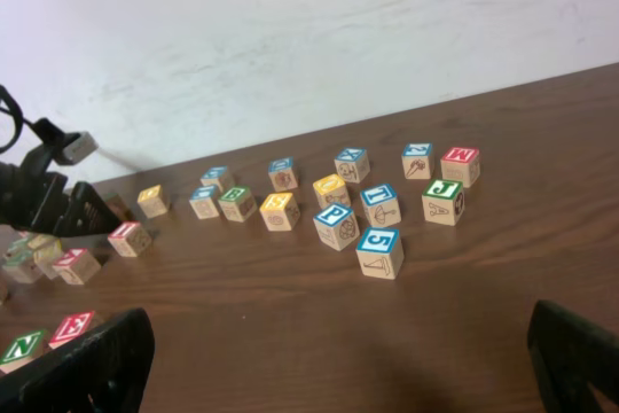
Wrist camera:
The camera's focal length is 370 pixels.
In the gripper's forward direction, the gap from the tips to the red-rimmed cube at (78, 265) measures 276mm.
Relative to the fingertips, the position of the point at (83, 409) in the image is lower.
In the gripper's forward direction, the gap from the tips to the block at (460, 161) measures 290mm.
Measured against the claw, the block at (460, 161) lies right.
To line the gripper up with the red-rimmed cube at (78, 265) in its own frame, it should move 289mm left and 164mm down.
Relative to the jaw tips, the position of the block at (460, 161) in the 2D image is higher.
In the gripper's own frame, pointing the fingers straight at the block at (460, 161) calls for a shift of 126mm right and 45mm down.
